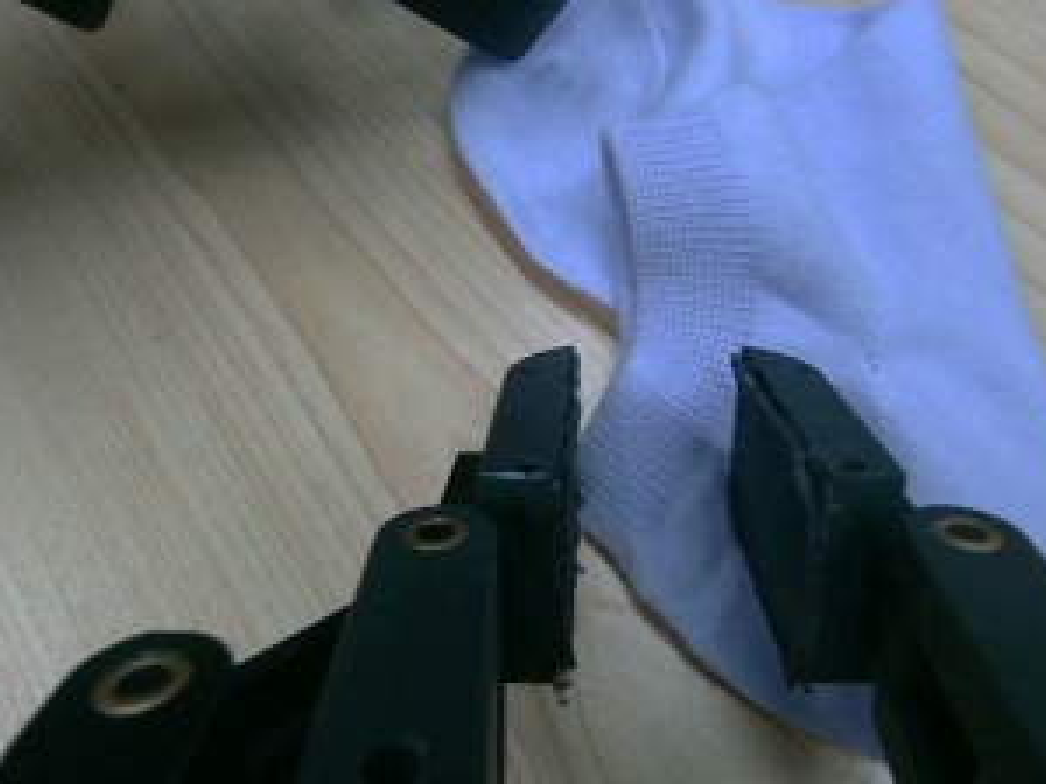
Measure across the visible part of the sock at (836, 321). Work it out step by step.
True size ≈ 6.6 cm
Opposite edges: (602, 397), (1008, 266)
Apparent size = √((1008 - 602)² + (397 - 266)²) = 427 px
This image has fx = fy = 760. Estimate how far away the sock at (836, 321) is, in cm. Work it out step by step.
Distance = focal length × true size / apparent size = 760 × 6.6 / 427 = 11.7 cm
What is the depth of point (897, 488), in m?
0.068
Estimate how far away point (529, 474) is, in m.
0.073
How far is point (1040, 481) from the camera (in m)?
0.106
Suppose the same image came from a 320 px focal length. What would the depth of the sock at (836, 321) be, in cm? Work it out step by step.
Distance = focal length × true size / apparent size = 320 × 6.6 / 427 = 4.9 cm
